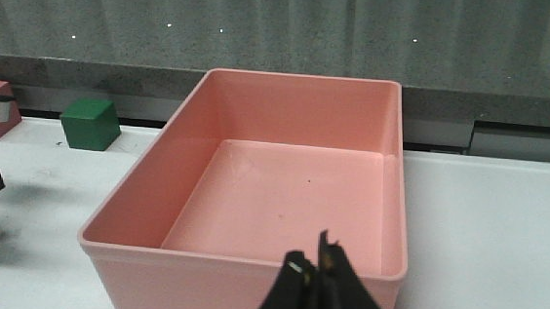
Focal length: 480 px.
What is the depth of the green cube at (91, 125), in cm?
64.9
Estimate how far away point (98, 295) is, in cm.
43.3
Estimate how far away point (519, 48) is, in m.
0.706
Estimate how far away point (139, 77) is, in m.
0.634
